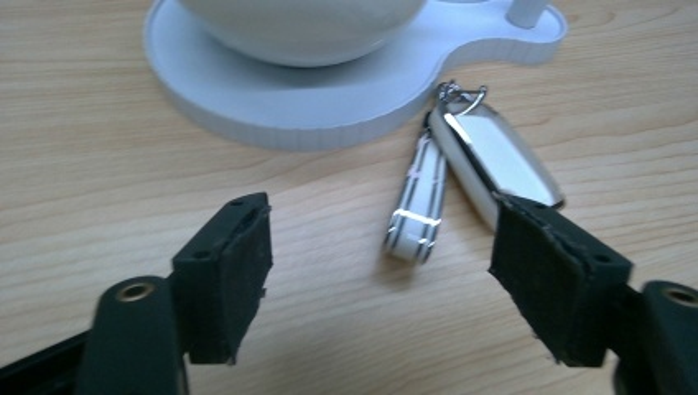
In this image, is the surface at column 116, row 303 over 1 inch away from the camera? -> yep
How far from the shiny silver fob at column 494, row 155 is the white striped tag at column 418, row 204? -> The distance of the white striped tag at column 418, row 204 from the shiny silver fob at column 494, row 155 is about 1.8 inches.
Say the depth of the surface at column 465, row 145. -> The range from the camera to the surface at column 465, row 145 is 6.2 inches.
